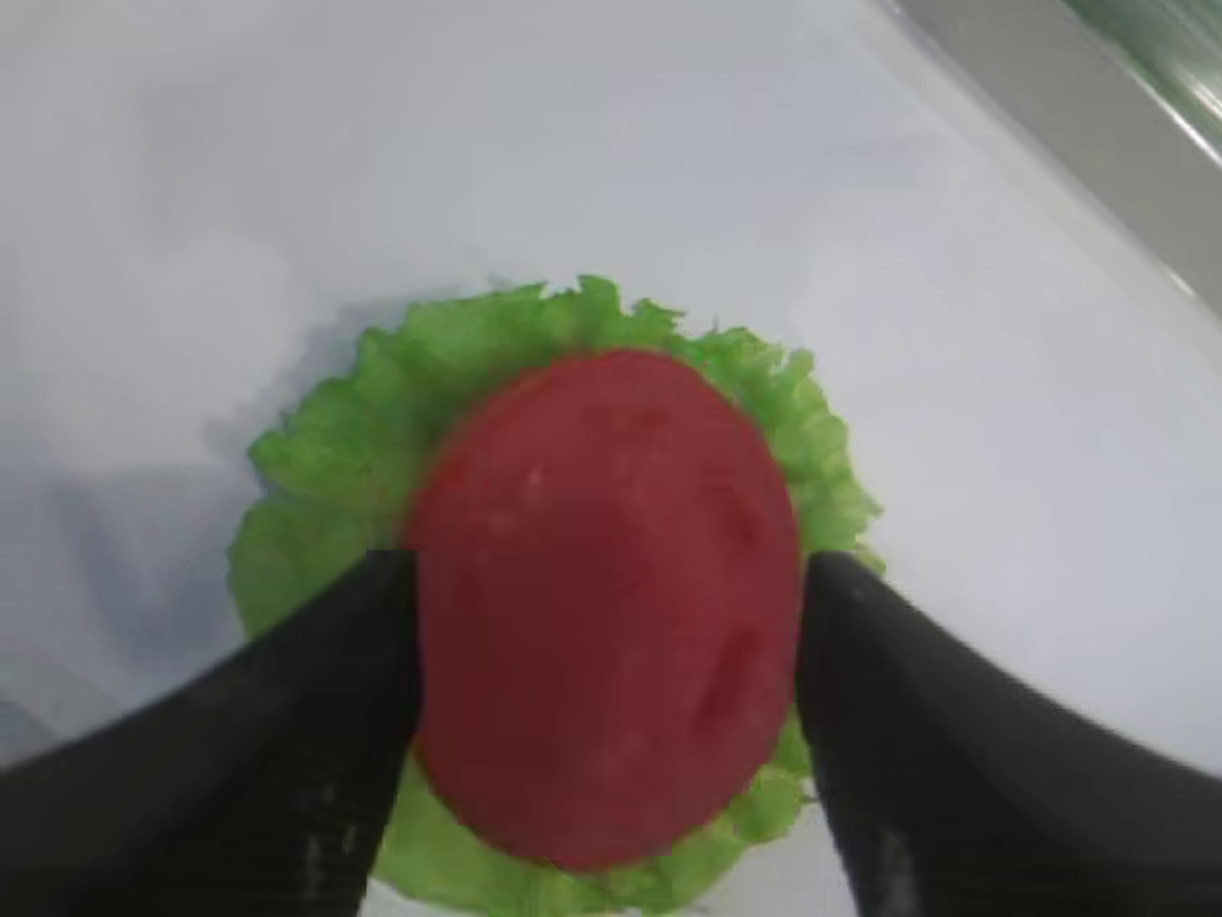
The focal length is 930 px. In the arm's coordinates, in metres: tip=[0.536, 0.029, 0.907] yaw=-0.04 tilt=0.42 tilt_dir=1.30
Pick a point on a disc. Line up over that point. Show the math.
Disc: at (600, 610)
Going straight down, the gripper lands at: (611, 618)
Offset right in the image ≈ -0.001 m
Offset up in the image ≈ 0.001 m
Image right, in the arm's axes = (cos(yaw), sin(yaw)) = (cos(-0.04), sin(-0.04)) = (0.999, -0.040)
Image up, in the arm's axes = (-sin(yaw), cos(yaw)) = (0.040, 0.999)
Move = offset right × image right + offset up × image up = -0.001 × (0.999, -0.040) + 0.001 × (0.040, 0.999) = (-0.001, 0.001) m
Target = tip + move = (0.536, 0.029) + (-0.001, 0.001) = (0.535, 0.030) m
Length of the move = √((-0.001)² + 0.001²) = 0.001 m
Lined up before the move (within 0.02 m)? 0.001 < 0.02, so yes
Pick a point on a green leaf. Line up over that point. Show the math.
Green leaf: at (316, 497)
Going straight down, the gripper lands at: (611, 618)
Offset right in the image ≈ -0.048 m
Offset up in the image ≈ 0.013 m
Image right, in the arm's axes = (cos(yaw), sin(yaw)) = (cos(-0.04), sin(-0.04)) = (0.999, -0.040)
Image up, in the arm's axes = (-sin(yaw), cos(yaw)) = (0.040, 0.999)
Move = offset right × image right + offset up × image up = -0.048 × (0.999, -0.040) + 0.013 × (0.040, 0.999) = (-0.047, 0.015) m
Target = tip + move = (0.536, 0.029) + (-0.047, 0.015) = (0.489, 0.044) m
Length of the move = √((-0.047)² + 0.015²) = 0.049 m
Lined up before the move (within 0.02 m)? 0.049 ≥ 0.02, so no
